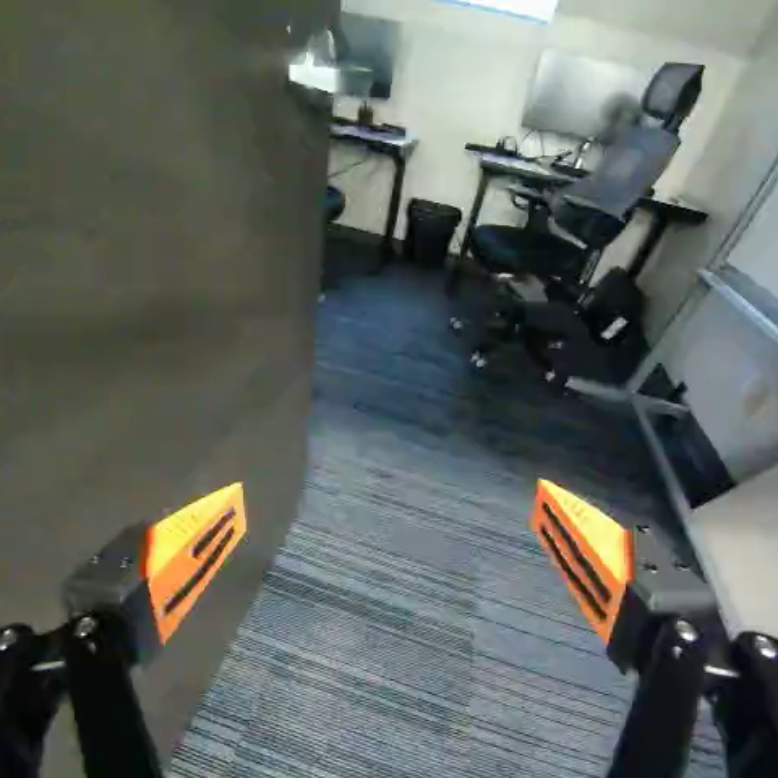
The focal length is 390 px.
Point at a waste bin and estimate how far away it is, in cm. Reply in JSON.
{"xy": [431, 232], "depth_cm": 260.9}
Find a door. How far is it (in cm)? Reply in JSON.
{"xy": [60, 324], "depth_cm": 26.4}
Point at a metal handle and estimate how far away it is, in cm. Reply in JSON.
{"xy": [316, 73], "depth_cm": 43.2}
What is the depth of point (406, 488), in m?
1.27
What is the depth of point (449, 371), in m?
1.83
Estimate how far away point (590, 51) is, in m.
2.04
